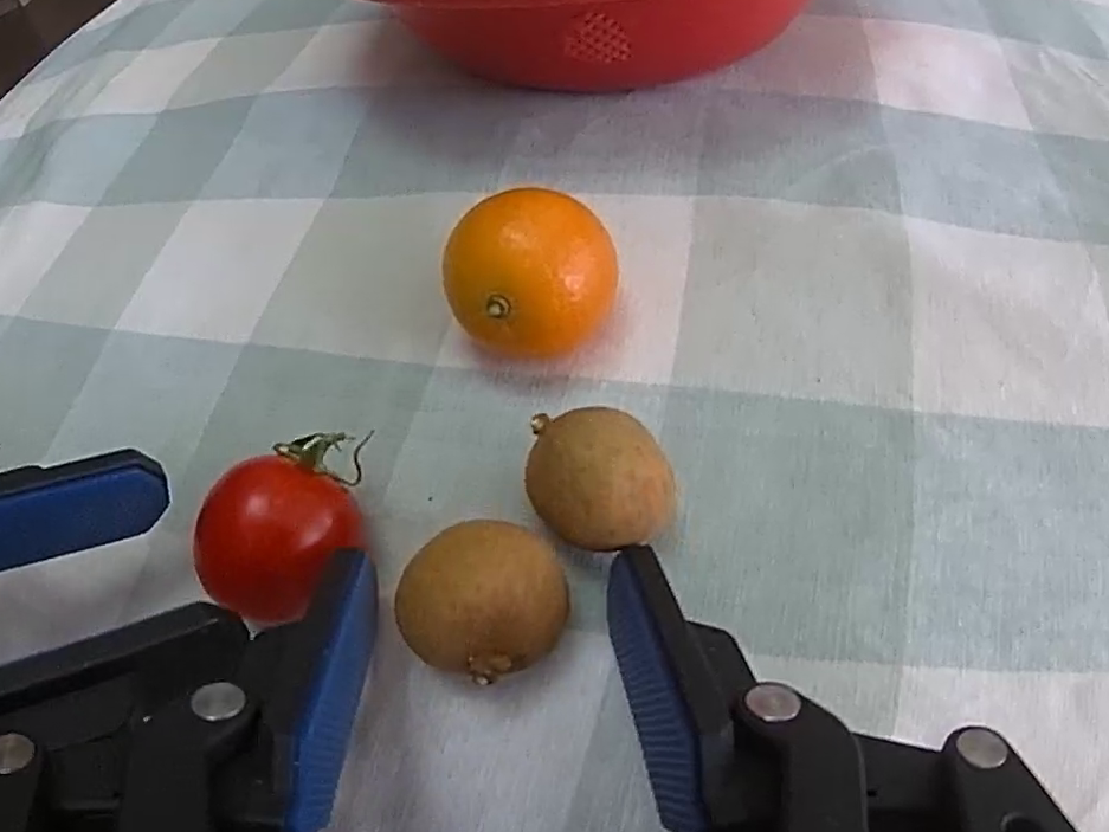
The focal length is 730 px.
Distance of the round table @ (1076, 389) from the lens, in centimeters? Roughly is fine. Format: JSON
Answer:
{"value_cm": 12}
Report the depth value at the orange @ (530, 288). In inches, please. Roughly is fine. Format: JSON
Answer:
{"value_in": 5}
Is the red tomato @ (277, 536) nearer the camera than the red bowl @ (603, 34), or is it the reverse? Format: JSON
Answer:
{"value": "red tomato"}
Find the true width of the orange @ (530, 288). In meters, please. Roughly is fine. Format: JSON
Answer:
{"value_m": 0.04}
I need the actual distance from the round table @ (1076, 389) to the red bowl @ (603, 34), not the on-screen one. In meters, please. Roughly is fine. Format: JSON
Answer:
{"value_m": 0.14}
